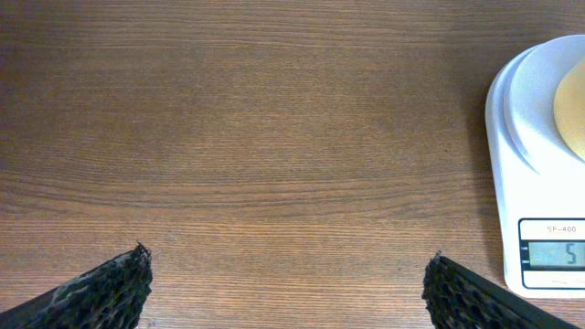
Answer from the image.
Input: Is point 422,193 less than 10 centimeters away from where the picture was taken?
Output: no
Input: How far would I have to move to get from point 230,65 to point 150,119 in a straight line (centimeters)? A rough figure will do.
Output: Roughly 9 centimeters in a straight line.
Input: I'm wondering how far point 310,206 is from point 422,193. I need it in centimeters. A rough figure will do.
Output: Just about 10 centimeters.
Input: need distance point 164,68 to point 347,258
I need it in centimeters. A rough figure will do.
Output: That's roughly 25 centimeters.
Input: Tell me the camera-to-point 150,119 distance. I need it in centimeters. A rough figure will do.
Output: About 29 centimeters.
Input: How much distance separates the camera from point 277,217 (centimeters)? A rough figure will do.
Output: It's about 26 centimeters away.
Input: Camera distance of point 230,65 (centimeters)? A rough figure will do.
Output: Somewhere near 30 centimeters.
